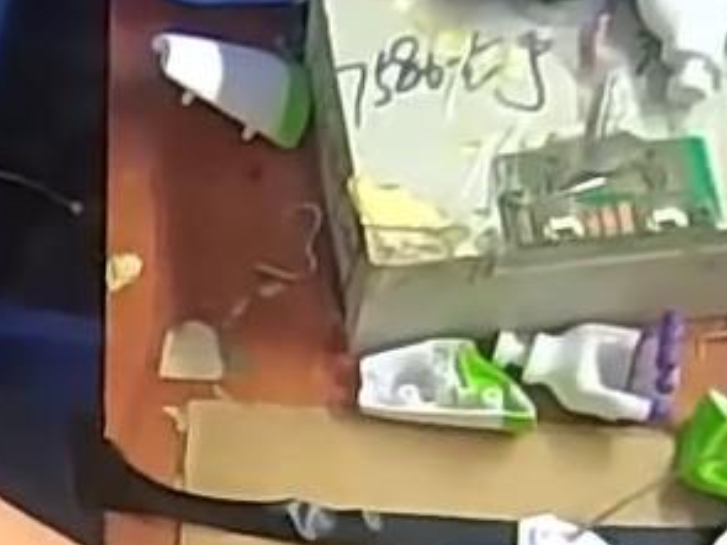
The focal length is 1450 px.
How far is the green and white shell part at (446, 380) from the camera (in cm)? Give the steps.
Edges: (355, 394), (536, 408)
True size ≈ 4.7 cm
Size in the image = √((536 - 355)² + (408 - 394)²) = 182 px
Depth = focal length × true size / size in the image = 1450 × 4.7 / 182 = 37.4 cm
